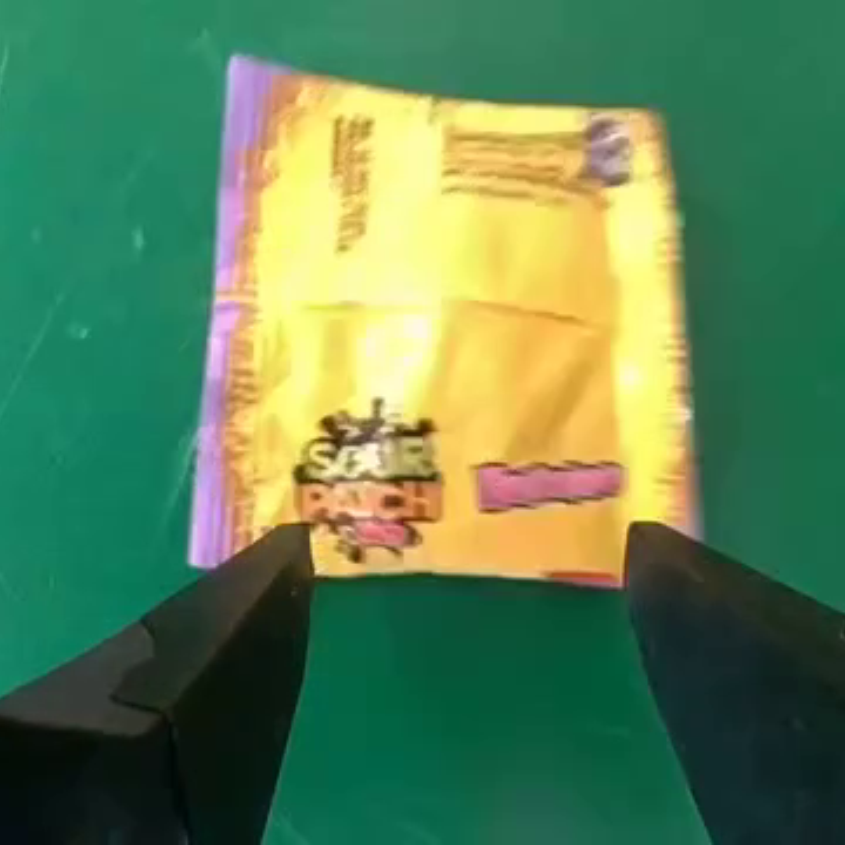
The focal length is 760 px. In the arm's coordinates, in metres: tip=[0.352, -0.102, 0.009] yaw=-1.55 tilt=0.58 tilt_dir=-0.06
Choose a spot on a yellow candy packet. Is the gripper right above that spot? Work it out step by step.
Yellow candy packet: at (447, 397)
Spot straight below the gripper: (471, 564)
Error right in the image ≈ -0.003 m
Error up in the image ≈ 0.026 m
Image right, in the arm's axes = (cos(yaw), sin(yaw)) = (cos(-1.55), sin(-1.55)) = (0.021, -1.000)
Image up, in the arm's axes = (-sin(yaw), cos(yaw)) = (1.000, 0.021)
Move = error right × image right + error up × image up = -0.003 × (0.021, -1.000) + 0.026 × (1.000, 0.021) = (0.026, 0.004) m
Target = tip + move = (0.352, -0.102) + (0.026, 0.004) = (0.378, -0.098) m
Length of the move = √(0.026² + 0.004²) = 0.026 m
Lined up (within 0.02 m)? 0.026 ≥ 0.02, so no
